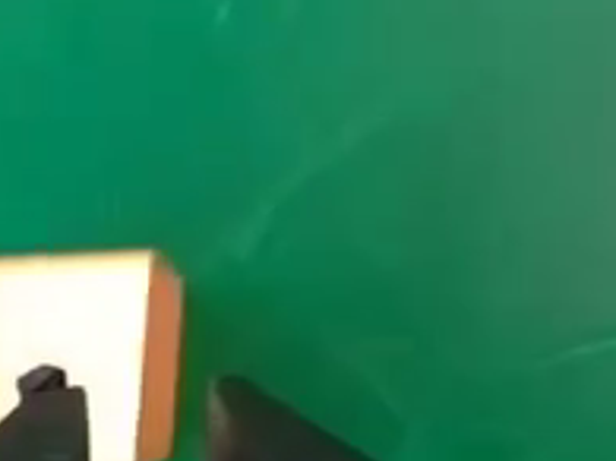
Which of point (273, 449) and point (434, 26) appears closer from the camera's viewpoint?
point (273, 449)

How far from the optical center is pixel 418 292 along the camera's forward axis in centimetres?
18.9

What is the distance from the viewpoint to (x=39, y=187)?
189mm

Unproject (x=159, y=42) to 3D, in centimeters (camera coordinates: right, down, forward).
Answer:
(-2.8, -3.6, 19.3)

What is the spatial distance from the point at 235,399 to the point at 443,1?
114 millimetres

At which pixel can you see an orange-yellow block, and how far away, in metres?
(61,355), 0.158 metres

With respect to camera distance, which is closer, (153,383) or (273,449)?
(273,449)

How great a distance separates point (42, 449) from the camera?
0.082 m

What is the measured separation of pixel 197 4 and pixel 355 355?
0.232 ft

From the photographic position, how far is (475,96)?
0.192 m

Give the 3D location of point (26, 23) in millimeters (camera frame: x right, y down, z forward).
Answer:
(-54, -41, 193)

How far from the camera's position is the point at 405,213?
0.190 meters

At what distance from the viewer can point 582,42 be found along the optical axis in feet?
0.635

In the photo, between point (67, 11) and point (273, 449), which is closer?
point (273, 449)

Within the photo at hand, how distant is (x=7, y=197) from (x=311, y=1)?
6.7 centimetres

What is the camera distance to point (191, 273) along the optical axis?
0.618ft

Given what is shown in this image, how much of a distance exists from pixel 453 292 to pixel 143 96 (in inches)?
2.59

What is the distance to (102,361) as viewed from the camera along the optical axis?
156 millimetres
